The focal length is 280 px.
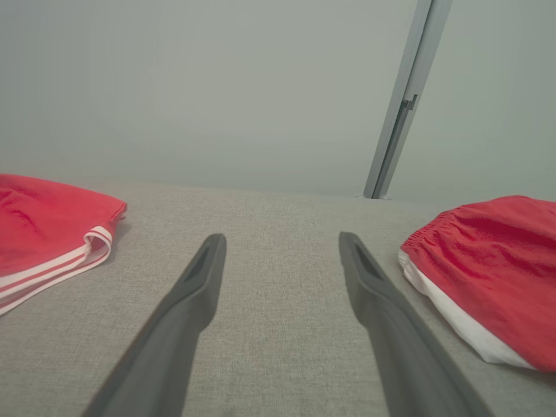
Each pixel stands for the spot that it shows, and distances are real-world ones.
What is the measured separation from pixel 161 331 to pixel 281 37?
2.078ft

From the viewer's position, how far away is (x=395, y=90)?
644 millimetres

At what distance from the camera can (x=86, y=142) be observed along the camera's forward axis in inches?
25.40

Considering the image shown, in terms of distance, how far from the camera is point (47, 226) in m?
0.254

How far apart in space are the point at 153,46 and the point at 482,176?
868mm

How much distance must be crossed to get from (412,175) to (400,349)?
2.565ft

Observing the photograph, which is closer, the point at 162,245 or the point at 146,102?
the point at 162,245

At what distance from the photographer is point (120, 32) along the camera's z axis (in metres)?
0.551

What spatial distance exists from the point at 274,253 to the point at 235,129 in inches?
17.40

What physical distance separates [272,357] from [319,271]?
99 millimetres

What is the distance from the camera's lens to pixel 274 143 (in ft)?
2.229

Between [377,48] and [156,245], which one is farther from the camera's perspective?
[377,48]

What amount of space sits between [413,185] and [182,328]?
2.662ft

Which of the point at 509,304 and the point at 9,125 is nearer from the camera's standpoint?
the point at 509,304

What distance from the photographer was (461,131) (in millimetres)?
701

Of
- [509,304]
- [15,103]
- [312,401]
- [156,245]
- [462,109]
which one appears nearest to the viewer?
[312,401]

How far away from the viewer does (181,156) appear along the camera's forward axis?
26.70 inches

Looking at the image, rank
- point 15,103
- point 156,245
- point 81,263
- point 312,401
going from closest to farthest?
point 312,401, point 81,263, point 156,245, point 15,103

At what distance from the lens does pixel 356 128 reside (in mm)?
677

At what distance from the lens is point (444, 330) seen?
0.219 meters

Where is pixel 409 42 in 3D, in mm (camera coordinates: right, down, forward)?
(280, -354, 600)

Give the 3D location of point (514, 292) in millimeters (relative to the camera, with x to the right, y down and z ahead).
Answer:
(196, 69, 219)

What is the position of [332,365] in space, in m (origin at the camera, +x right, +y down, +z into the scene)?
(0.038, 0.109, 0.189)
